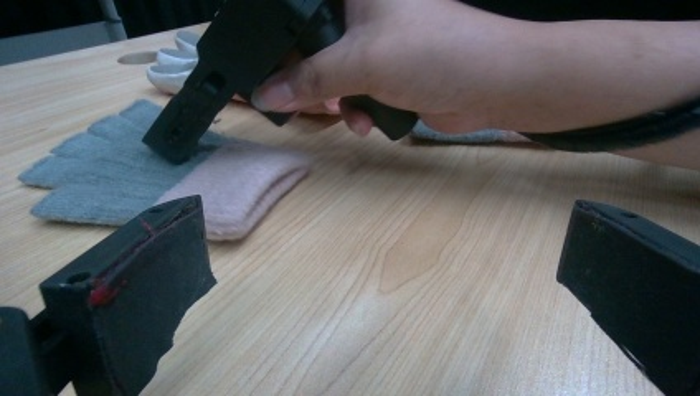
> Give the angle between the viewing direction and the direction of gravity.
52 degrees
